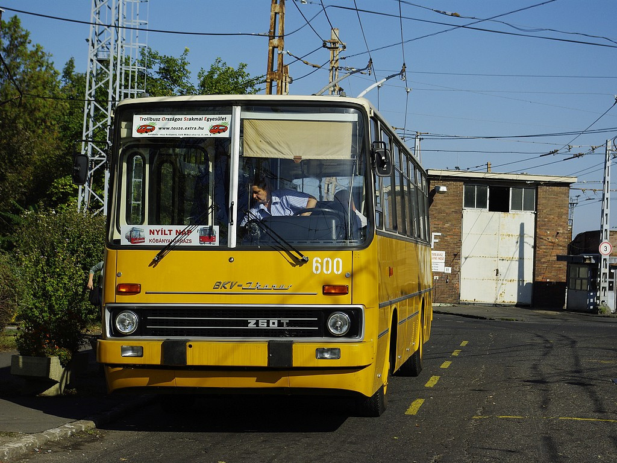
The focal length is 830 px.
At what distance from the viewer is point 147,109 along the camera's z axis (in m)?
7.89

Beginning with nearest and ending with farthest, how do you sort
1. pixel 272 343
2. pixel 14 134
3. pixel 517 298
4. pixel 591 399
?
pixel 272 343 < pixel 591 399 < pixel 14 134 < pixel 517 298

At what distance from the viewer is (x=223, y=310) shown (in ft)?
24.3

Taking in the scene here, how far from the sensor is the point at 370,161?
7.69 meters

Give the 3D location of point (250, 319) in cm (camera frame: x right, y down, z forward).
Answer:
(-51, 78, 738)

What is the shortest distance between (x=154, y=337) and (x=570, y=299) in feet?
128

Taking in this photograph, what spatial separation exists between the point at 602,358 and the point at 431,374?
463 cm

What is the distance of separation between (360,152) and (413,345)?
4.80 m

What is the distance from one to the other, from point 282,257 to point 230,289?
1.79ft

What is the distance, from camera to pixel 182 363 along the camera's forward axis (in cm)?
732

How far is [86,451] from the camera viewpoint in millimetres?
7199

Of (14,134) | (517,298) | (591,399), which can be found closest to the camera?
(591,399)

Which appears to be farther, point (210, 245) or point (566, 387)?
point (566, 387)

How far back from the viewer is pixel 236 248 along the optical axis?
24.6 ft

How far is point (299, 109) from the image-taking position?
25.3 ft

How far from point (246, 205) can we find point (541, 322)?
26.2 metres

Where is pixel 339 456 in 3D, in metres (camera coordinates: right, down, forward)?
(0.26, 1.89, 7.00)

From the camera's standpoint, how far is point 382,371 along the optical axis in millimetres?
8297

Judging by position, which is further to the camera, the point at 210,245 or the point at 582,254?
the point at 582,254

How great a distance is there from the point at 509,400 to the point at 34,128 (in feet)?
128

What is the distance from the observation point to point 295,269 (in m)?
7.40

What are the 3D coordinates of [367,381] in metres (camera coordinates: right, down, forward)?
(0.53, 1.35, 7.50)

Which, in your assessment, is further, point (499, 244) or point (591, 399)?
point (499, 244)
